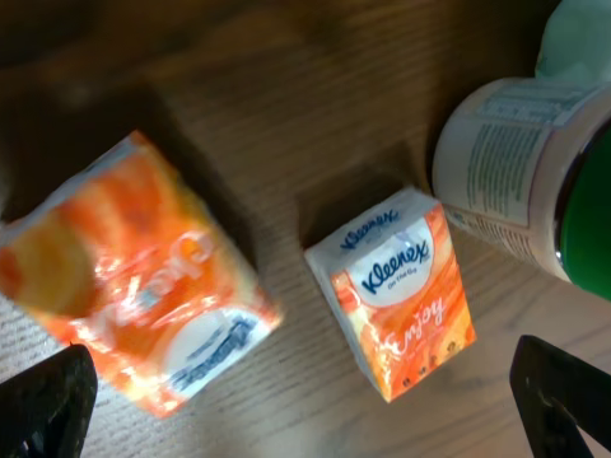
how far to the orange packet located at (119, 265) from gripper tips in each direction
Left: 4.7cm / up: 1.7cm / forward: 2.3cm
Do we move right or left to line up with the bottle located at (569, 163)?
Right
How far does the bottle located at (569, 163) lie from the point of view of this shot?
11.8cm
